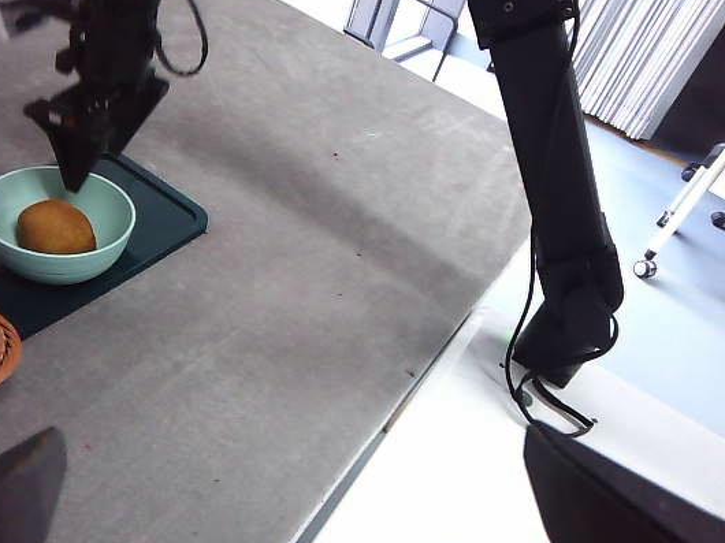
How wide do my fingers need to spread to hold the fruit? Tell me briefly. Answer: About 5.7 centimetres.
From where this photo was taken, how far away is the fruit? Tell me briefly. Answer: Roughly 51.1 centimetres.
